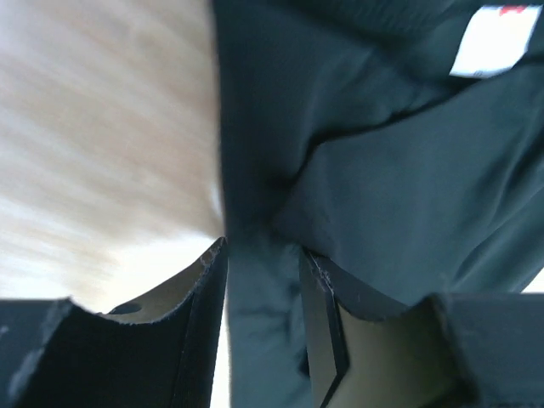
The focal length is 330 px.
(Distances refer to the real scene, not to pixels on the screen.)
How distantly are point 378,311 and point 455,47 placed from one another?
0.379 feet

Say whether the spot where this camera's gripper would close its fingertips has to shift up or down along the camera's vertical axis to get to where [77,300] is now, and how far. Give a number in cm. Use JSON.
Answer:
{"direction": "down", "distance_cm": 2.5}

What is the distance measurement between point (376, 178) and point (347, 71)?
2.05 inches

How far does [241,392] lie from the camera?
21.9cm

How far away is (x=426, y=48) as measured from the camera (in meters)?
0.129

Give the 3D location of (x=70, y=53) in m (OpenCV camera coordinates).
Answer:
(-0.063, -0.047, 0.102)

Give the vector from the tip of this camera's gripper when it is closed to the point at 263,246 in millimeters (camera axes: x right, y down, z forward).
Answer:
(-1, 1, 11)

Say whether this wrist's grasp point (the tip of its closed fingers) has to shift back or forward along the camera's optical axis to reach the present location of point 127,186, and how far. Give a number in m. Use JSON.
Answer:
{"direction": "back", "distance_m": 0.020}

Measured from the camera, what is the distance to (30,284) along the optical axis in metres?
0.140

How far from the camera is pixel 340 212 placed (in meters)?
0.160

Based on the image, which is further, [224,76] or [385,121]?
[385,121]

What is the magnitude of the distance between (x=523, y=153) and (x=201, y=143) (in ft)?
0.529

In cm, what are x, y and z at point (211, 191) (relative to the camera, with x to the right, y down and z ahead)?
(-2.6, -0.6, 14.0)

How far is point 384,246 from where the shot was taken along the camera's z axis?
17.9cm

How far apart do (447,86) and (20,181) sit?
0.173 m

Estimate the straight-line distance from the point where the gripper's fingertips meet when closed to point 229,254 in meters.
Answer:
0.020

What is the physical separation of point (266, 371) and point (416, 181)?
146 millimetres

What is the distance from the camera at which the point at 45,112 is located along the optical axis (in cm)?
10.9

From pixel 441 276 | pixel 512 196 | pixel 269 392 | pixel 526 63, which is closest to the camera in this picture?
pixel 526 63

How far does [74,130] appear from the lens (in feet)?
0.373

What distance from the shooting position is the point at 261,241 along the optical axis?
15.9 cm

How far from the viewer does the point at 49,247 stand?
0.134 meters

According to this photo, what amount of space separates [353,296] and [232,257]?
0.272 ft

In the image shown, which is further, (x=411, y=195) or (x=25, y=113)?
(x=411, y=195)

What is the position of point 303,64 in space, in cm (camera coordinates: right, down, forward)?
(1.1, -5.1, 12.0)

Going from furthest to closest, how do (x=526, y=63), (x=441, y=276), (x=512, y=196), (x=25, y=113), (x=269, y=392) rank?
1. (x=269, y=392)
2. (x=441, y=276)
3. (x=512, y=196)
4. (x=526, y=63)
5. (x=25, y=113)
